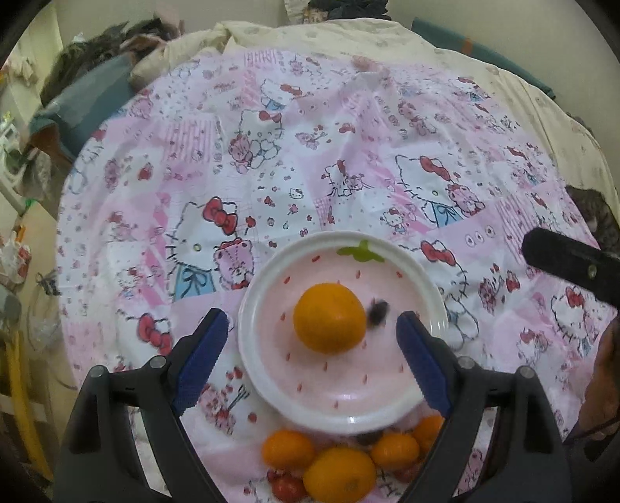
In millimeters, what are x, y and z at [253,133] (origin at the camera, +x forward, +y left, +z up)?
(341, 89, 187)

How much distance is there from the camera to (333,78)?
46.7 cm

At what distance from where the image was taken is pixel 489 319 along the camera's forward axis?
0.734ft

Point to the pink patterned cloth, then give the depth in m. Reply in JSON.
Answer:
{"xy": [349, 154], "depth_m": 0.325}

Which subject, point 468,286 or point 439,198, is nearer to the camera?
point 468,286

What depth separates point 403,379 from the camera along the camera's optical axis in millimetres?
193

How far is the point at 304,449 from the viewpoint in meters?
0.142

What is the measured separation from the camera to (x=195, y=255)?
24.1 cm

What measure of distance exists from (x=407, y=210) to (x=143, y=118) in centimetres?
44.8

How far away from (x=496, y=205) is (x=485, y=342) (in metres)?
0.208

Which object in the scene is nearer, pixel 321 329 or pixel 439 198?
pixel 321 329

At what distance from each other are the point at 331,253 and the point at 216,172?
206 millimetres

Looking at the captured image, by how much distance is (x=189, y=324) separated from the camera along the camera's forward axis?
0.204 m

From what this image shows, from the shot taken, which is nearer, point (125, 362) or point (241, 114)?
point (125, 362)

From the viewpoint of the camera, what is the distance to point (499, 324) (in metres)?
0.222

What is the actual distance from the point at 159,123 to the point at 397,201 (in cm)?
41.0

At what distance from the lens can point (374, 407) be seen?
17.5 centimetres

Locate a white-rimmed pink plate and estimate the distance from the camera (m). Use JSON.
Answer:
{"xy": [349, 388], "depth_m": 0.194}

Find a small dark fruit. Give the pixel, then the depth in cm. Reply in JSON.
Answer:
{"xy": [377, 312], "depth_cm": 23.5}

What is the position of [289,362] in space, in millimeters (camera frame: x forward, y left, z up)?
(205, 19, -102)
